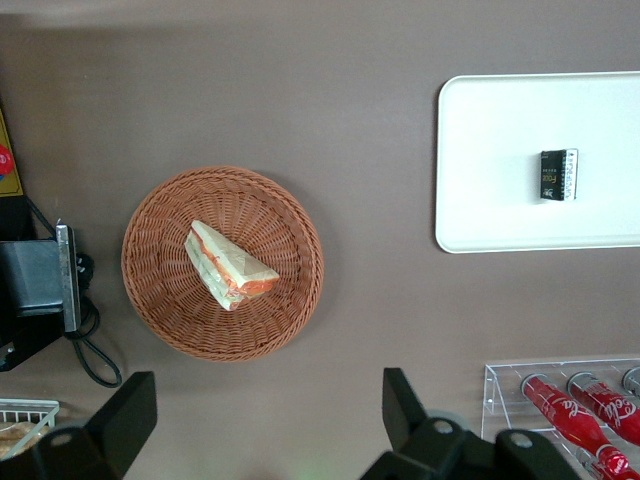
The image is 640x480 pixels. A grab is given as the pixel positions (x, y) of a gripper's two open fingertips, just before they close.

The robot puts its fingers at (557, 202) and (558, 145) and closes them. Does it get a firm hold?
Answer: Yes

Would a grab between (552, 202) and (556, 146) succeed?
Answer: Yes

